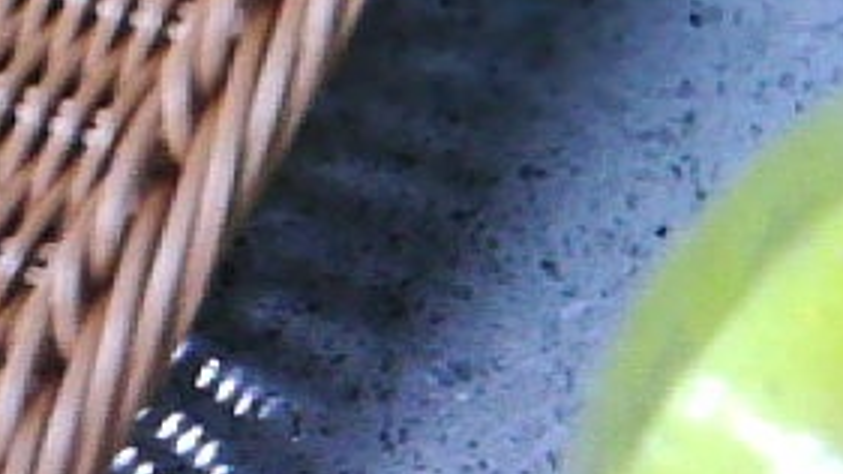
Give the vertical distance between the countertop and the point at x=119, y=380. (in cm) 6.3 cm
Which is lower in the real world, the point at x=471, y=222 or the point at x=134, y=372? The point at x=471, y=222
